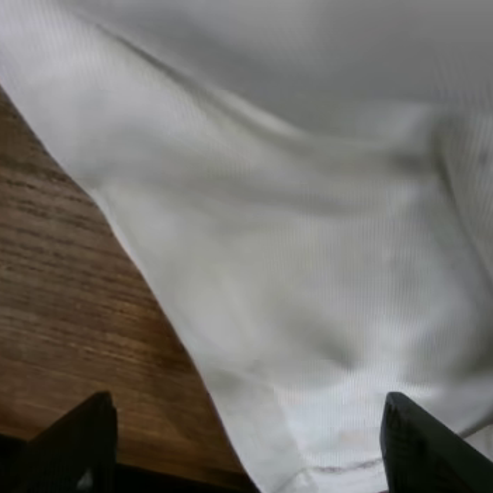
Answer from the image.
For the gripper to line up with the white fabric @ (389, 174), what vertical move in the gripper's frame is needed in inches?
1.9 up
What left-right shift would put the TCP in line with the white fabric in inches?
1.0 right
how far do I still have to push forward to be even with the white fabric
Measure in inches. Digits only.
0.3
